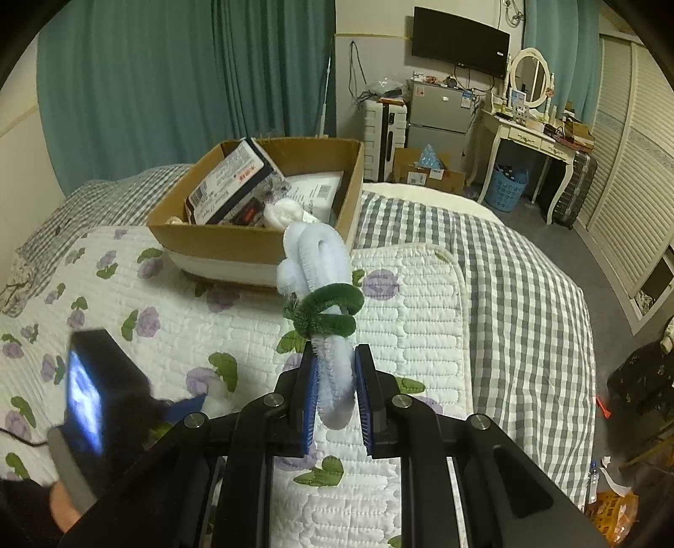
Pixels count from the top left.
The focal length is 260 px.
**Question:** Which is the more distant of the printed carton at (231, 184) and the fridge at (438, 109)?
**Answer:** I'd go with the fridge.

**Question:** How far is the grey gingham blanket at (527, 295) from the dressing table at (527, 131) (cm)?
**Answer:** roughly 169.0 centimeters

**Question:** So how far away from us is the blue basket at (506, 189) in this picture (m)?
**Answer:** 1.476 meters.

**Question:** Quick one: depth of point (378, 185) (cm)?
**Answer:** Somewhere near 53.3 centimeters.

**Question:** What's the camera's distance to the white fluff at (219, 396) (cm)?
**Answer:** It's about 22.5 centimeters away.

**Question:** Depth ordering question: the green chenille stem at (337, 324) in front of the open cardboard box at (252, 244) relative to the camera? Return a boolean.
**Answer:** true

